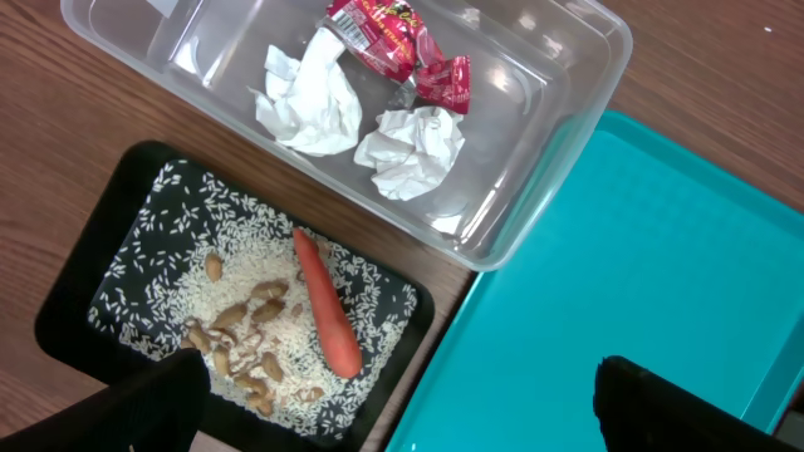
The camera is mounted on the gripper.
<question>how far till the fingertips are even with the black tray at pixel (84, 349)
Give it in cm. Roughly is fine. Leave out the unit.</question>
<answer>19</answer>
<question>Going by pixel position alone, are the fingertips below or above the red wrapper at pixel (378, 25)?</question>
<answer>below</answer>
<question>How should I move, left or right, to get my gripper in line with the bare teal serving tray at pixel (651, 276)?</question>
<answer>right</answer>
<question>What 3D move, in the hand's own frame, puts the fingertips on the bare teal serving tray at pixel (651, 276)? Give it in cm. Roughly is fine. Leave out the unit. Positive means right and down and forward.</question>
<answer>[22, 13, 24]</answer>
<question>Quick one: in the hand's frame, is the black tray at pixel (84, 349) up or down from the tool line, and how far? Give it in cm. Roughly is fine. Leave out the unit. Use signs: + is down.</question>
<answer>17</answer>
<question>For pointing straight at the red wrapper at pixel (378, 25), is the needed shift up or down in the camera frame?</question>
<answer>up</answer>
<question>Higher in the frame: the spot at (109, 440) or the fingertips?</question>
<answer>the fingertips</answer>
